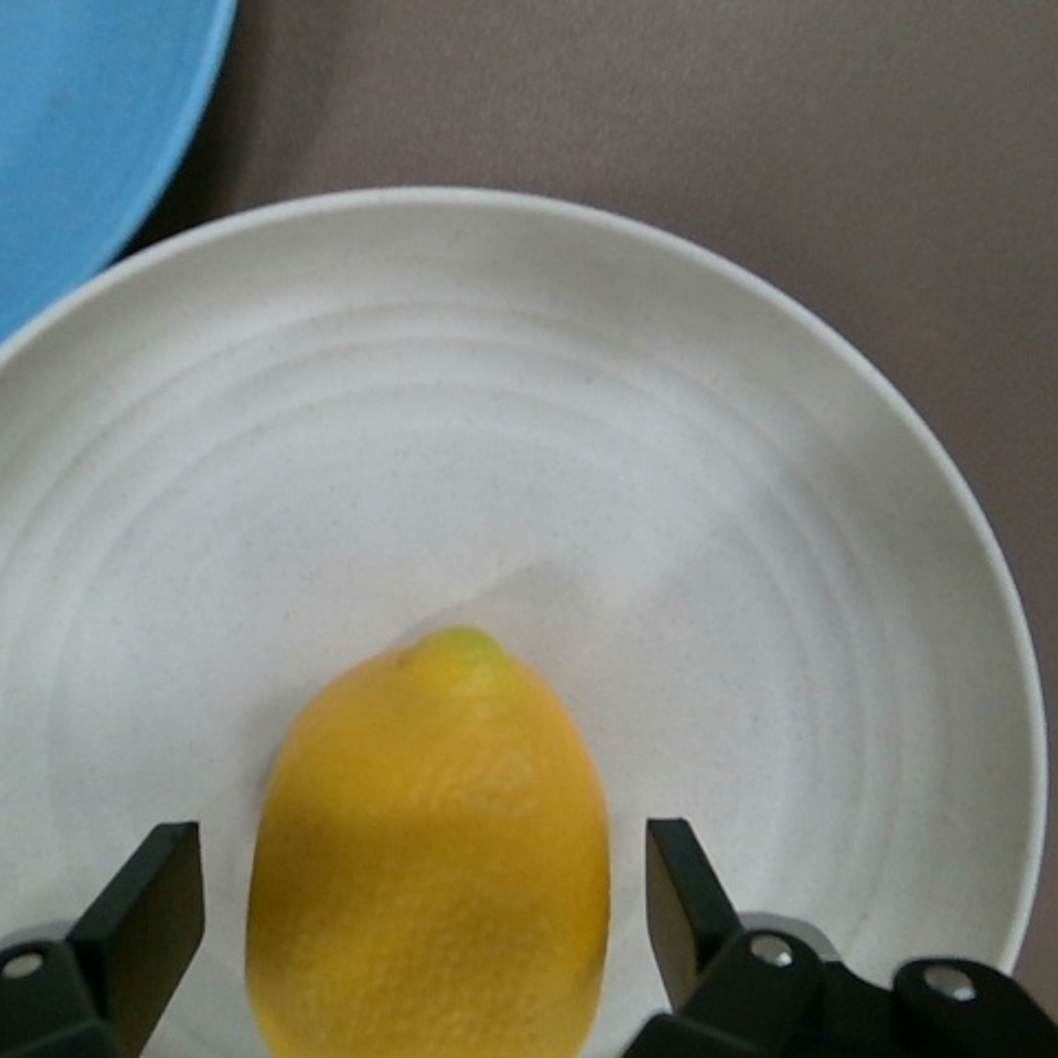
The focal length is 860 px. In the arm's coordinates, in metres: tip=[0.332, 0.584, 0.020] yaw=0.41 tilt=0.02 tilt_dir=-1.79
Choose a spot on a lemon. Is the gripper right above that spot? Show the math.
Lemon: pixel (433, 887)
Where the gripper would land: (423, 842)
Offset right in the image ≈ 0.004 m
Offset up in the image ≈ 0.011 m, after correcting for the viewing angle (in raw pixels, the point is below the landing spot)
Image right, in the arm's axes = (cos(yaw), sin(yaw)) = (cos(0.41), sin(0.41)) = (0.917, 0.399)
Image up, in the arm's axes = (-sin(yaw), cos(yaw)) = (-0.399, 0.917)
Move = offset right × image right + offset up × image up = 0.004 × (0.917, 0.399) + 0.011 × (-0.399, 0.917) = (-0.001, 0.012) m
Target = tip + move = (0.332, 0.584) + (-0.001, 0.012) = (0.331, 0.596) m
Distance to move = √((-0.001)² + 0.012²) = 0.012 m
Lined up (within 0.02 m)? 0.012 < 0.02, so yes
